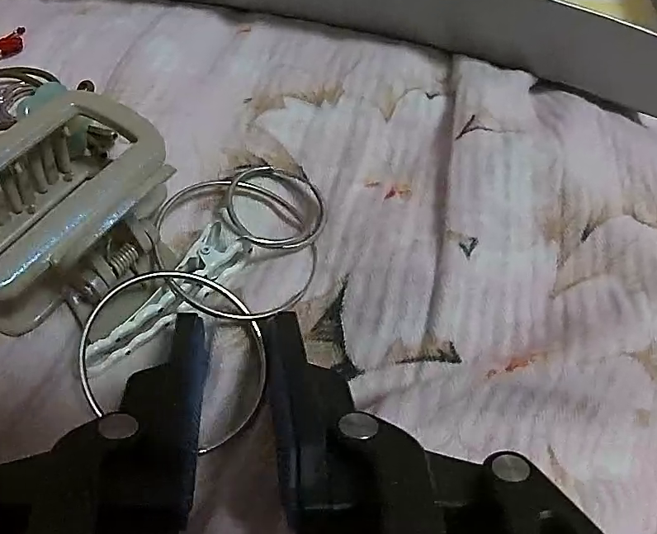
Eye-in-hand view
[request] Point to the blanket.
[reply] (x=597, y=262)
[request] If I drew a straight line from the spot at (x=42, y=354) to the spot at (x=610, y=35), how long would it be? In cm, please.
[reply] 20.0
